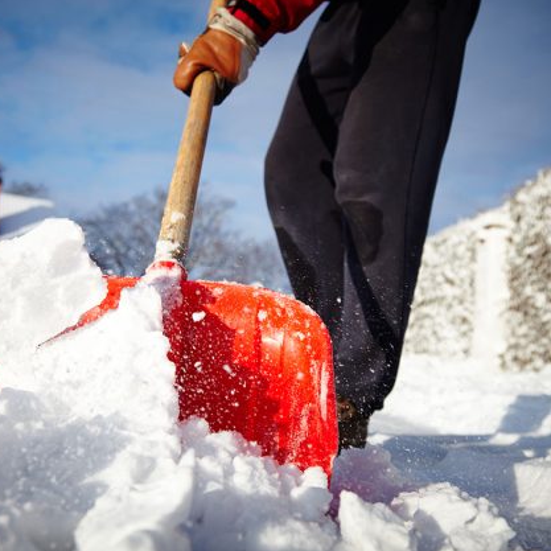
Question: I'm checking: the spot at pixel x=311, y=345 further than 200 centimetres from the camera? (yes/no)
Answer: no

Question: Quick check: how far is the wooden shovel handle at x=192, y=149 from the glove at x=218, y=54?
Answer: 23.6 centimetres

Question: Is the glove at x=218, y=54 more in the foreground than the spot at pixel x=274, y=434? (yes/no)
Answer: no

